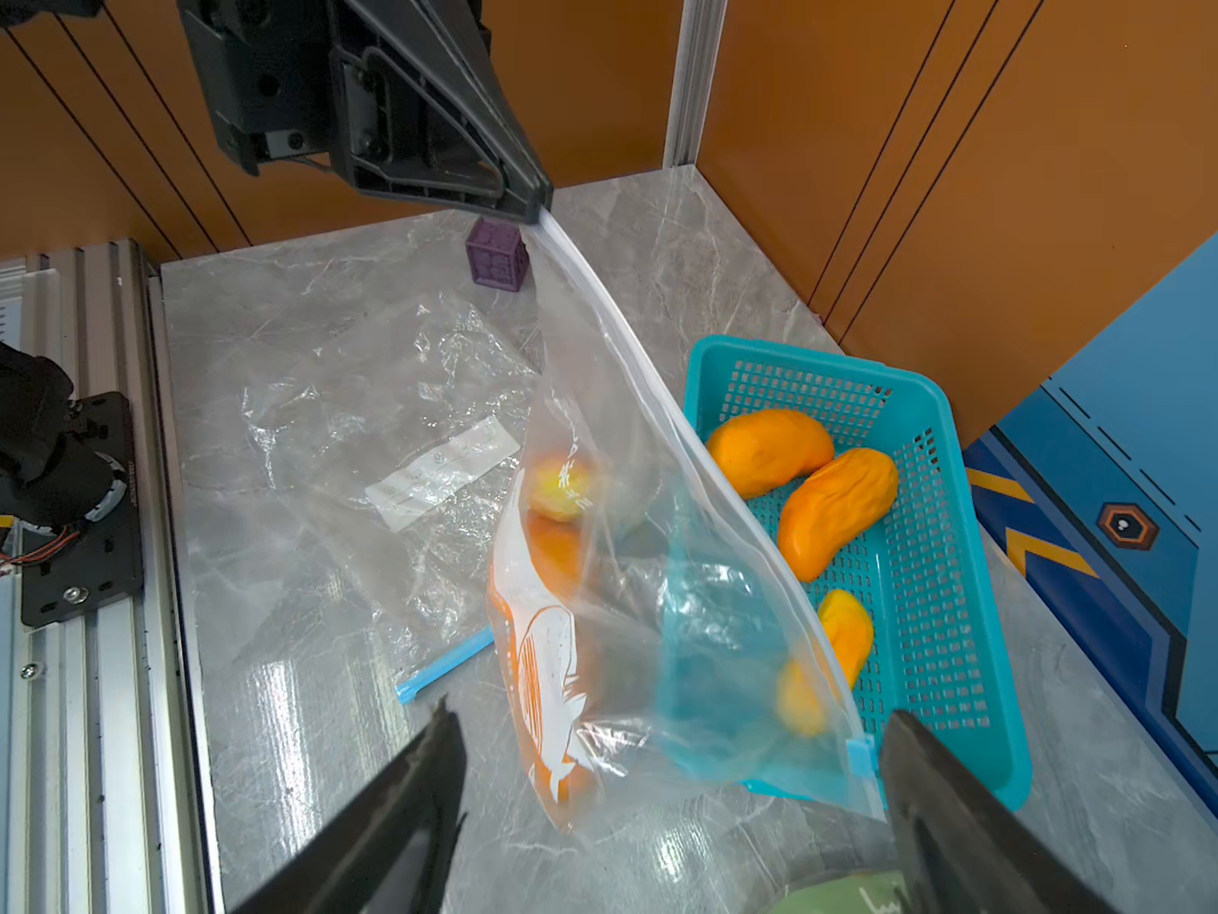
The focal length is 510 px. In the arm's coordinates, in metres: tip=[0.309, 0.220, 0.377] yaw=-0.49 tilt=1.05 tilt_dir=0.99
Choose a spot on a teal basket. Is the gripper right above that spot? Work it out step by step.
Teal basket: pixel (915, 573)
Where the gripper would land: (596, 789)
Gap right in the image ≈ 0.279 m
Gap up in the image ≈ 0.163 m
Image right, in the arm's axes = (cos(yaw), sin(yaw)) = (cos(-0.49), sin(-0.49)) = (0.882, -0.471)
Image up, in the arm's axes = (-sin(yaw), cos(yaw)) = (0.471, 0.882)
Move = gap right * image right + gap up * image up = 0.279 * (0.882, -0.471) + 0.163 * (0.471, 0.882) = (0.323, 0.012) m
Goal = tip + move = (0.309, 0.220) + (0.323, 0.012) = (0.632, 0.232) m
Length of the move = sqrt(0.323^2 + 0.012^2) = 0.323 m
Lined up (within 0.02 m)? 0.323 >= 0.02, so no
